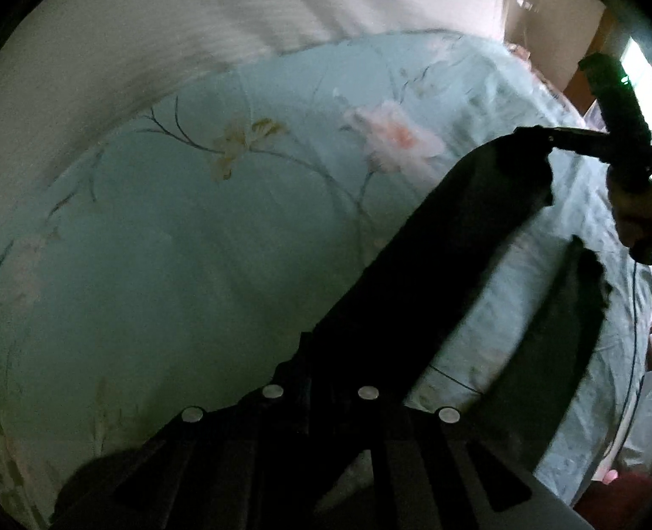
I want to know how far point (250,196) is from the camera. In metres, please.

0.180

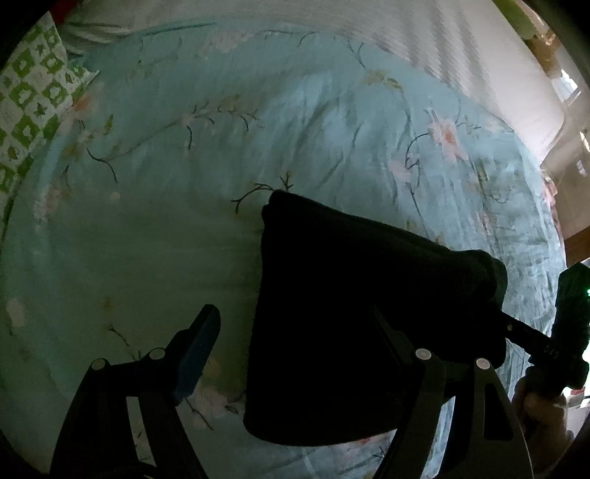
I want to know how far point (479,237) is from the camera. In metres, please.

0.250

